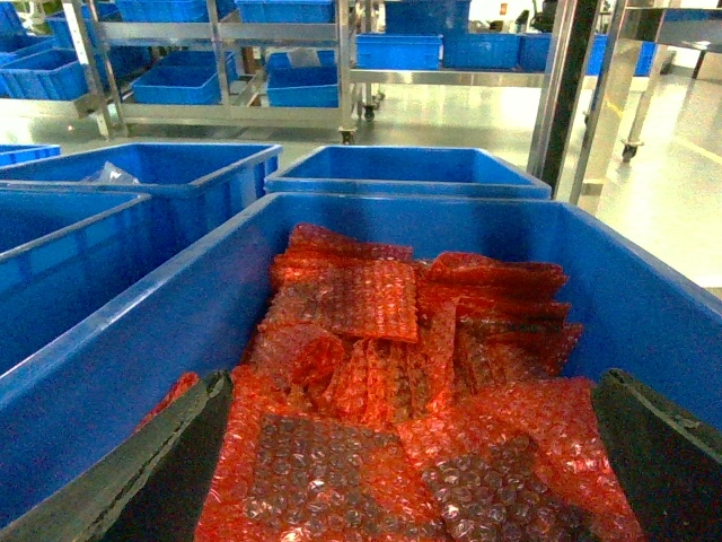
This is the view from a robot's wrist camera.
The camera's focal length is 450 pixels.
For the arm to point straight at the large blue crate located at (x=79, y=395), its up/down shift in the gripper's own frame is 8.3 centimeters down.
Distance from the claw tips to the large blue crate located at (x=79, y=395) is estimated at 18.5 centimeters.
